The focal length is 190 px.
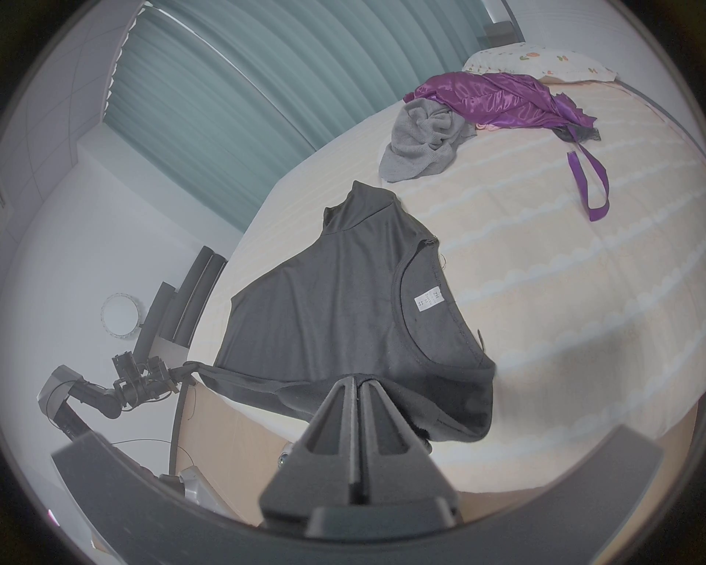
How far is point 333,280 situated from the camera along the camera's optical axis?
326 mm

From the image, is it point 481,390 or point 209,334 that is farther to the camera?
point 209,334

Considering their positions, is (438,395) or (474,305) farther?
(474,305)

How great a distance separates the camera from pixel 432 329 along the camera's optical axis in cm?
19.3

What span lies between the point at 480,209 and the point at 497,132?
25.1 cm

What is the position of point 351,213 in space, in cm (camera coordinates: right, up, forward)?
(-0.3, 14.8, 39.6)

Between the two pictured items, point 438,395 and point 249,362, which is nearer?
point 438,395

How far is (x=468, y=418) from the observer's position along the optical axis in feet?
0.399

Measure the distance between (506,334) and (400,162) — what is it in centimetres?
36.2

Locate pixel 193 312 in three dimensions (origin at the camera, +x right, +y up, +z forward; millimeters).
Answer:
(-1766, -336, 1712)

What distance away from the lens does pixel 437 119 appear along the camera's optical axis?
0.272 meters

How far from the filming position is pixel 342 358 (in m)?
0.237

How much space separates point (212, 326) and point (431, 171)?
865mm

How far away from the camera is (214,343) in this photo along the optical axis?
549mm

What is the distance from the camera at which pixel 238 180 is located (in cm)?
174.3

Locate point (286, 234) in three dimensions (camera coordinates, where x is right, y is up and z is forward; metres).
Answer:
(-0.213, 0.154, 0.584)

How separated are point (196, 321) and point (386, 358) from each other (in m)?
2.346

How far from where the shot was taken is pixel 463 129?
30.3 cm

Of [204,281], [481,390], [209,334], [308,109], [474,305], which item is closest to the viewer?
[481,390]

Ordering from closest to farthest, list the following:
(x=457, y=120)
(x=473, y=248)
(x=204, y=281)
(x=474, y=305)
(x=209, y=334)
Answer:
(x=474, y=305) → (x=473, y=248) → (x=457, y=120) → (x=209, y=334) → (x=204, y=281)

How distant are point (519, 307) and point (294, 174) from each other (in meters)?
1.353

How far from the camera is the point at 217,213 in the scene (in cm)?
214.2

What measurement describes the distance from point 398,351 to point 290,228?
1.760 ft
